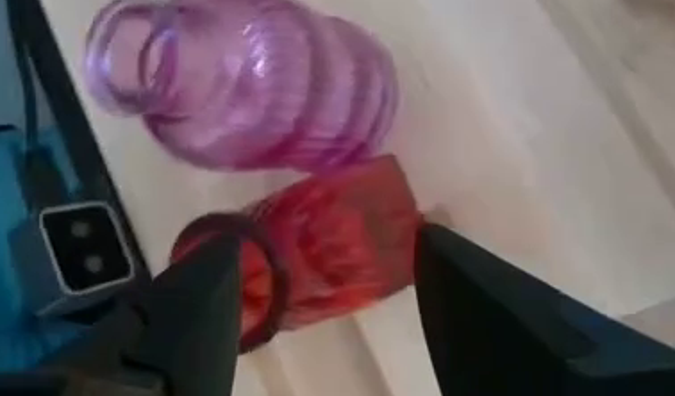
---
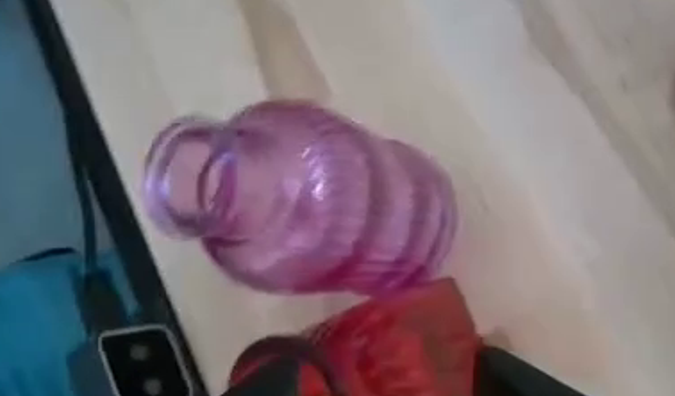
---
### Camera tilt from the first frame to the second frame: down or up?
up

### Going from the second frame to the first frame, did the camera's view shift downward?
yes

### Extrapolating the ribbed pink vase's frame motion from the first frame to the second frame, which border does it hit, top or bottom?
bottom

